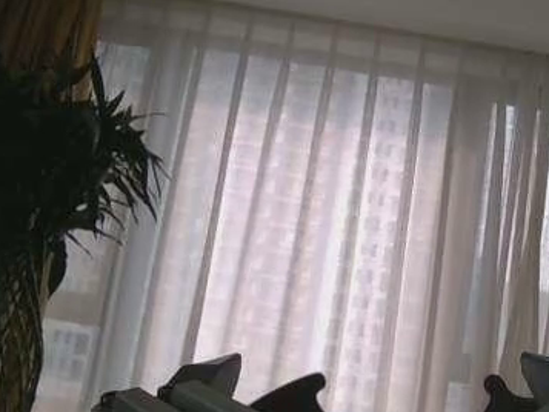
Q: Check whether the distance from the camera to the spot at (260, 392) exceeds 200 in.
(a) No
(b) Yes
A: a
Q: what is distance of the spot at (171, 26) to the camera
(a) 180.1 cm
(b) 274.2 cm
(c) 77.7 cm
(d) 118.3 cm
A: b
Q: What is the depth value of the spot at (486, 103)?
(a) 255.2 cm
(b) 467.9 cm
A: a
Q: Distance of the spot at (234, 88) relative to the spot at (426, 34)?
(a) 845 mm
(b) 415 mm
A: a
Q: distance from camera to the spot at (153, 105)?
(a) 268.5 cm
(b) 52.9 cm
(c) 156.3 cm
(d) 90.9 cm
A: a
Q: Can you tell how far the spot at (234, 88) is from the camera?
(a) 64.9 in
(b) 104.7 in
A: b
